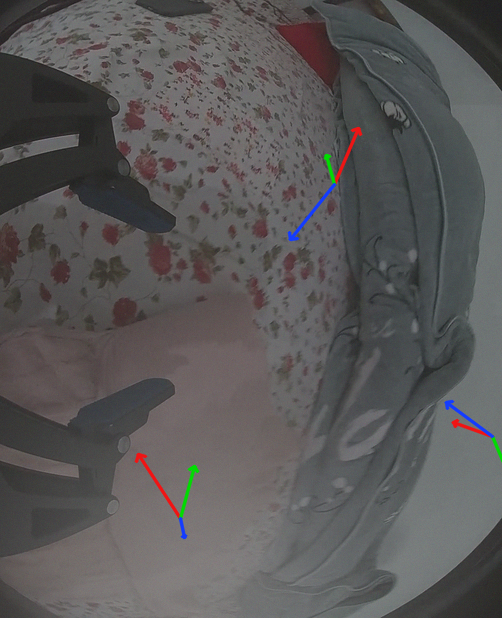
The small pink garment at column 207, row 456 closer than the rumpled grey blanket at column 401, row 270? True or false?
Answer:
true
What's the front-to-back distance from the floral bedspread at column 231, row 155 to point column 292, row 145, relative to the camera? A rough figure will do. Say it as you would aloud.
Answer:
sixty-seven millimetres
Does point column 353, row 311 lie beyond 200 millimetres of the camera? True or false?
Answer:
true
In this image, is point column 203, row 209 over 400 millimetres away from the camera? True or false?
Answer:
false
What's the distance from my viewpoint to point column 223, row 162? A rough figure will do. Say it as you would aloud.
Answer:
one hundred ninety-four millimetres
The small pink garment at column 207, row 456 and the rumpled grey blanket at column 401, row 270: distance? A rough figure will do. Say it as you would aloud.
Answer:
three hundred thirty-five millimetres
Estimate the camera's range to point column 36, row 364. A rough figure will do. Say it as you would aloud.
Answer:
one hundred five millimetres
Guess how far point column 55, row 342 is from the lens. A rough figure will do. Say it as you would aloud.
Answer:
one hundred fifteen millimetres
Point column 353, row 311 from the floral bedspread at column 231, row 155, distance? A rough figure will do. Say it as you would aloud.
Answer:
three hundred thirty-one millimetres
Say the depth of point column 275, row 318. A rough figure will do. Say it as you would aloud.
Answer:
two hundred fifty-six millimetres
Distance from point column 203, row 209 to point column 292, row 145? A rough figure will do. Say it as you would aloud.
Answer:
one hundred ninety-five millimetres
